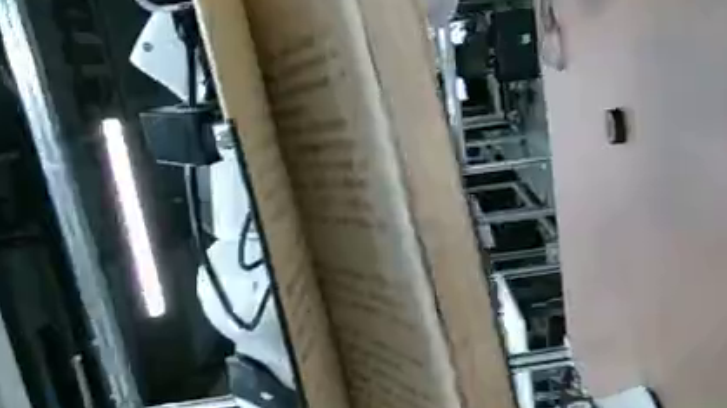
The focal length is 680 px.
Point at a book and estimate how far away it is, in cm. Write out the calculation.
Position in the image: (317, 44)
Edge pixels: (273, 280), (476, 230)
Size in pixels = sqrt((476 - 273)^2 + (280 - 230)^2) = 209 px
Physical size ≈ 6.9 cm
Depth = focal length * physical size / size in pixels = 680 * 6.9 / 209 = 22.4 cm
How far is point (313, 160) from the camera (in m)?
0.232
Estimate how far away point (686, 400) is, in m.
0.920
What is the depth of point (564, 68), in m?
1.352
